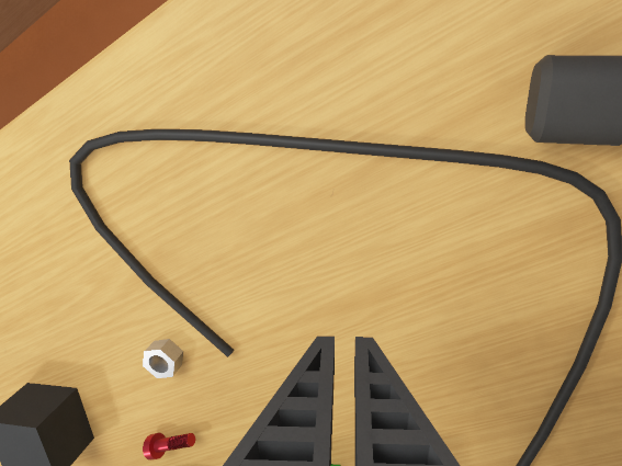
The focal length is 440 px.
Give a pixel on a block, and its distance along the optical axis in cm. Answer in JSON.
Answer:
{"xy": [40, 431], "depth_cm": 28.1}

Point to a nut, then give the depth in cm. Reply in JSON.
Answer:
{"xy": [159, 363], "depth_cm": 27.2}

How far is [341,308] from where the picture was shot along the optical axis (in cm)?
22.9

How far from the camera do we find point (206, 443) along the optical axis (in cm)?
29.7

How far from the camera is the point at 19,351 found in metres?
0.307

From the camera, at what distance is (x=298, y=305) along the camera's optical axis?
0.235 metres

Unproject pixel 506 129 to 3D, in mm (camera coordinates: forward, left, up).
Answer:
(174, -81, 42)

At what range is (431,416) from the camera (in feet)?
0.795

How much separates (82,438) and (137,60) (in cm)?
25.4

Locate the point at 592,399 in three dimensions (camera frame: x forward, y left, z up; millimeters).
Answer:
(213, -139, -82)

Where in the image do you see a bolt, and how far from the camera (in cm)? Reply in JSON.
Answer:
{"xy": [164, 443], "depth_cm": 29.2}

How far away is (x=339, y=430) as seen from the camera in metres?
0.264

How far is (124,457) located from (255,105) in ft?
0.885

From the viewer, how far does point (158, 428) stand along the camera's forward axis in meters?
0.303

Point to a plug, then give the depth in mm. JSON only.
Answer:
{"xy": [589, 99], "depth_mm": 142}

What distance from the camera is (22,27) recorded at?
2.910 ft
